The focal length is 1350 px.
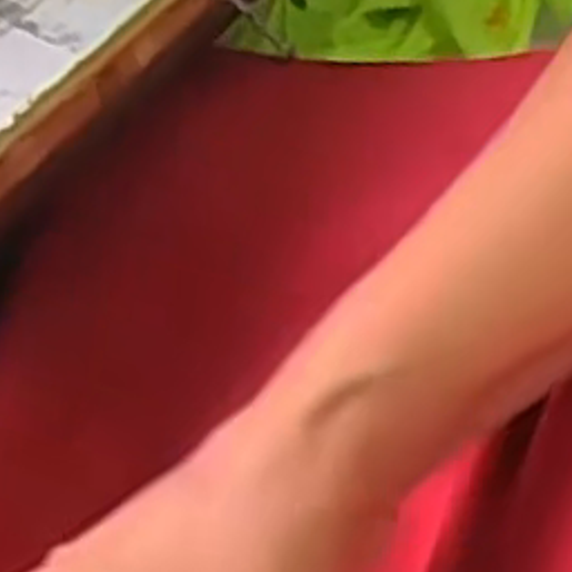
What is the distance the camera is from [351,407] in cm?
29.8

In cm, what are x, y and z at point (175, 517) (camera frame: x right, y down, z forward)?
(-2.4, 5.0, 29.2)

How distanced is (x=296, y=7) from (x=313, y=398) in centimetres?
74.4

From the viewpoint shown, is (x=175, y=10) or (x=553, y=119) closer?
(x=553, y=119)

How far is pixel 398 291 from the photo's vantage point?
314 mm

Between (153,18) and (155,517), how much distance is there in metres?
0.224

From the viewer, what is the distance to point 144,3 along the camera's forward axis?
46.4 cm

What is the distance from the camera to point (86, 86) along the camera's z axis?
44.6 centimetres

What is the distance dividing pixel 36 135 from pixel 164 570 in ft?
0.618

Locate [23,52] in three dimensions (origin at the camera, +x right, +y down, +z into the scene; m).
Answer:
(-0.086, -0.077, 0.445)

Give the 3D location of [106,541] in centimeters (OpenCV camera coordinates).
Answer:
(-4.1, 5.8, 30.4)

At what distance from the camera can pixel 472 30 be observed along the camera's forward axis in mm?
1078

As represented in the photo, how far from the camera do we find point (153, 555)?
291 mm

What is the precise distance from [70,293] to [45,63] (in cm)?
17.2

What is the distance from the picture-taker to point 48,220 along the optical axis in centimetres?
58.2

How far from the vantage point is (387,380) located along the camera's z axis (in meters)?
0.302

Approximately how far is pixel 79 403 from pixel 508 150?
31.9 centimetres

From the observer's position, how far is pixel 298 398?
30.2cm
